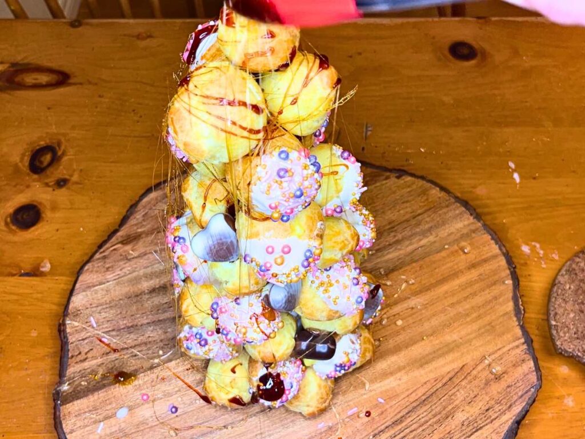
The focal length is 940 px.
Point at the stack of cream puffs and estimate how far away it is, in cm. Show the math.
Pixel: (267, 220)
Edges: (241, 16), (291, 408)
Size in pixels = sqrt((291 - 241)^2 + (408 - 16)^2) = 395 px
Physical size ≈ 23.4 cm
Depth = focal length * physical size / size in pixels = 940 * 23.4 / 395 = 55.7 cm
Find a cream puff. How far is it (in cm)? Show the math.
Pixel: (217, 114)
Edges: (192, 160), (240, 70)
Size in pixels = sqrt((240 - 192)^2 + (160 - 70)^2) = 102 px
Physical size ≈ 5.4 cm
Depth = focal length * physical size / size in pixels = 940 * 5.4 / 102 = 49.8 cm
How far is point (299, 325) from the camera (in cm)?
62.2
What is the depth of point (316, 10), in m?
0.470
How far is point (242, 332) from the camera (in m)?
0.577
